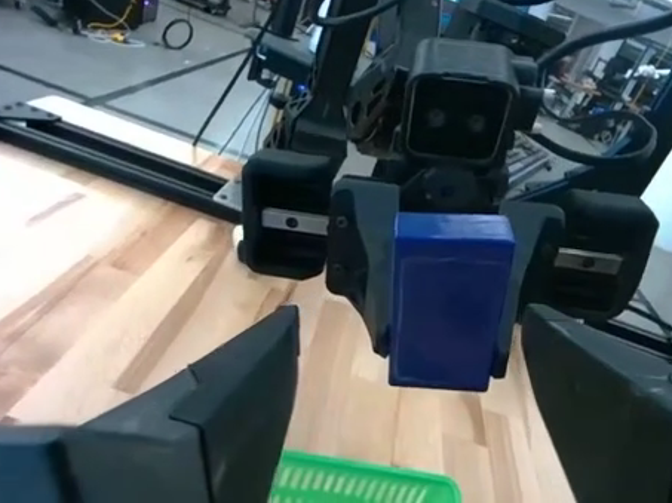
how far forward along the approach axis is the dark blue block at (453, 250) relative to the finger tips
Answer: Approx. 3.1 centimeters.
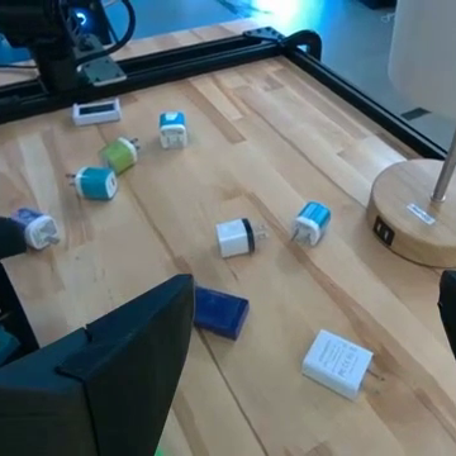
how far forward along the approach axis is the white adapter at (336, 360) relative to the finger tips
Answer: Approx. 16.9 centimeters.
